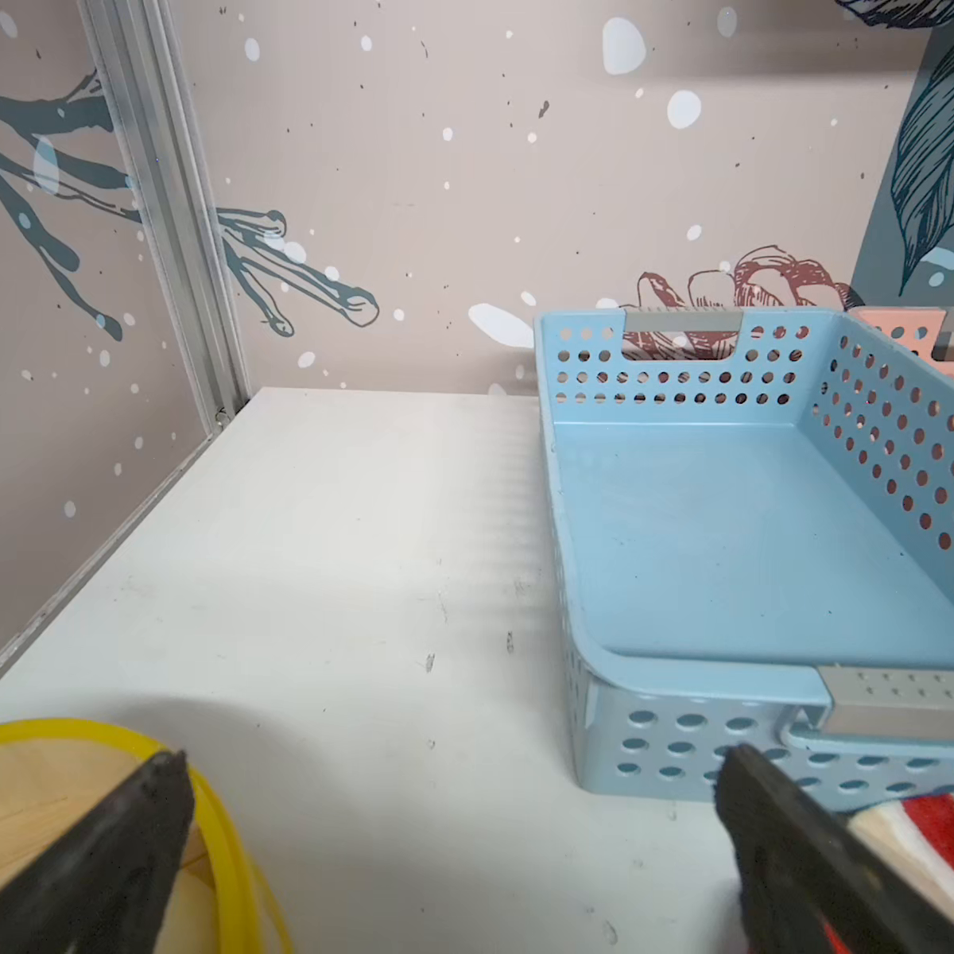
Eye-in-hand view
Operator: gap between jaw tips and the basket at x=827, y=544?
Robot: 29.2 centimeters
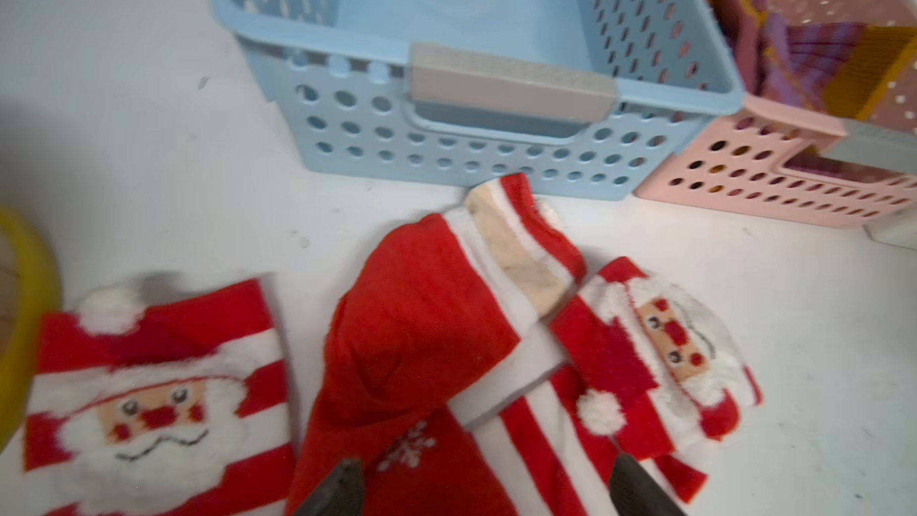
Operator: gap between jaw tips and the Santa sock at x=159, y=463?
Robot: 12.1 centimeters
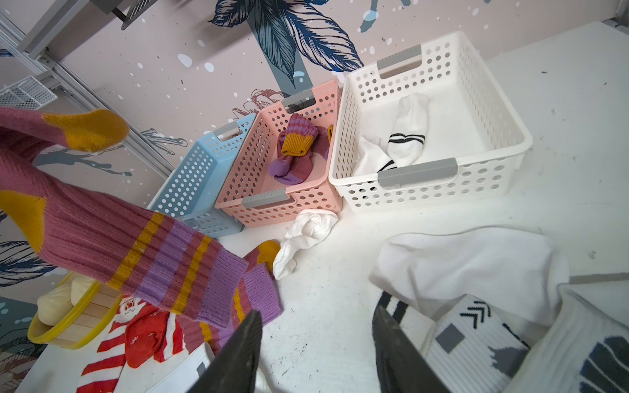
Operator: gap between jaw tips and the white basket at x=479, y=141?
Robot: 35.6 centimeters
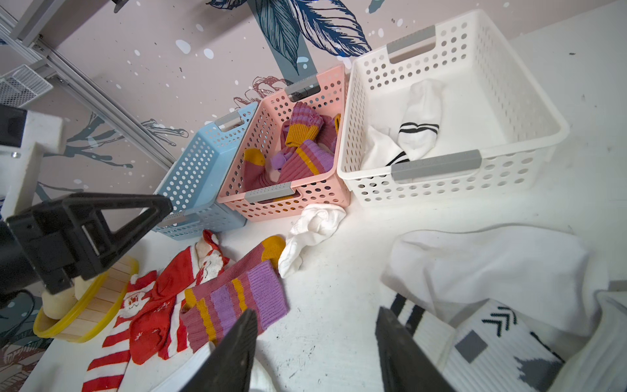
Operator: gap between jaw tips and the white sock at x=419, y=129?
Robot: 32.3 centimeters
